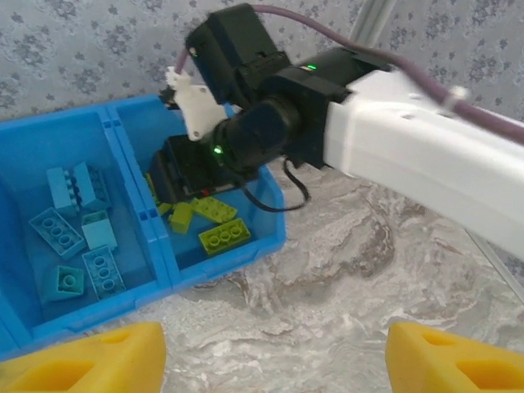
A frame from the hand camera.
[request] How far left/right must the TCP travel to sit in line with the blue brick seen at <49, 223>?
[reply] Left 11.1 inches
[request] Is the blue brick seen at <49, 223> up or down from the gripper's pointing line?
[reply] Down
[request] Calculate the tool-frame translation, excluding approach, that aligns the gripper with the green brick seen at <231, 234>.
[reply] Left 2.3 inches, then down 6.6 inches
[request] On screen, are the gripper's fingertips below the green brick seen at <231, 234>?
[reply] Yes
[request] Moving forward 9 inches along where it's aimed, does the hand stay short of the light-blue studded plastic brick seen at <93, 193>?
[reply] Yes
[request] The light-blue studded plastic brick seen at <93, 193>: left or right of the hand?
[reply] Left
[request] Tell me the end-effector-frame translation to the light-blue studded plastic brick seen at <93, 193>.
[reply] Left 9.2 inches, then down 4.2 inches, then forward 13.7 inches
